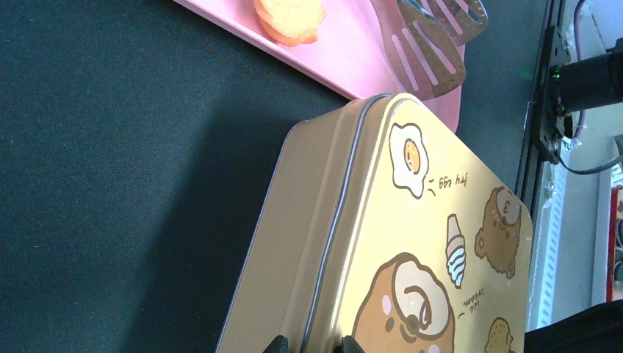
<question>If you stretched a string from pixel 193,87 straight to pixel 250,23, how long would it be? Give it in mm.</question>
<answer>About 42 millimeters.</answer>
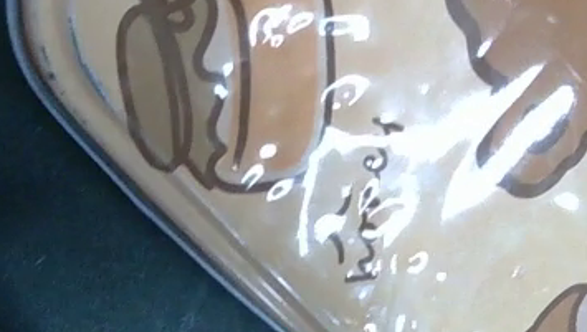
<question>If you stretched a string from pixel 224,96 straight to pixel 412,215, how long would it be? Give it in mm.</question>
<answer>About 35 millimeters.</answer>
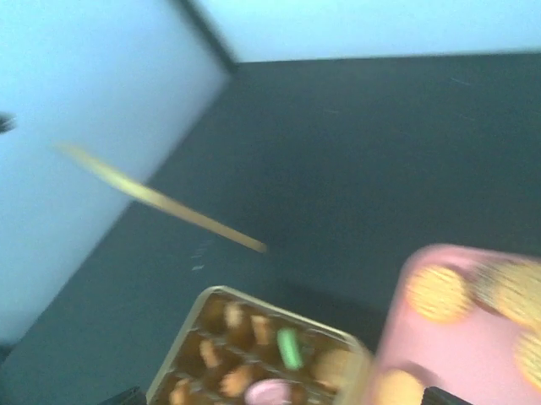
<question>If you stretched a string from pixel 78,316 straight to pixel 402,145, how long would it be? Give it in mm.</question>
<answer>About 540 millimeters.</answer>
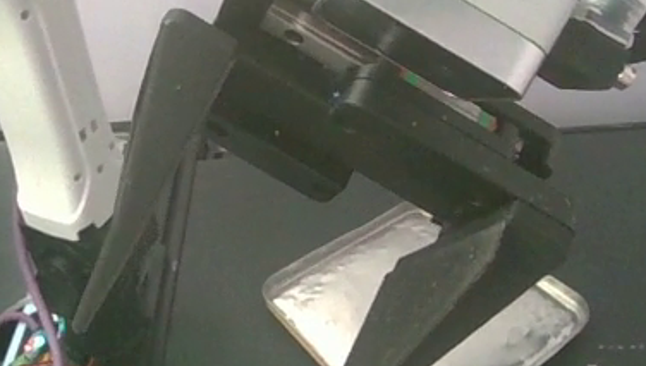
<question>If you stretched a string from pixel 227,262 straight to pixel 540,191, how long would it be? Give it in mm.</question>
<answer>About 477 millimeters.</answer>
